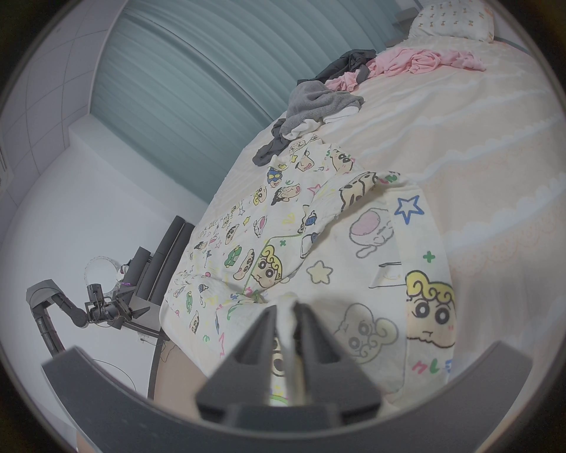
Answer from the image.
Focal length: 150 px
How far from the camera would you say pixel (195, 166) is? Answer: 182.7 centimetres.
Camera distance of pixel (413, 285)? Answer: 7.4 centimetres.
Tell me the depth offset from pixel (305, 179) to pixel (194, 208). Answer: 195.3 centimetres.
Estimate how far pixel (194, 208) lies from pixel (305, 179) in the physical scene. Answer: 242.5 centimetres.
Pixel (353, 300) — depth? Answer: 9.6 centimetres.
What's the camera's distance to pixel (192, 190)? Answer: 214.6 centimetres.
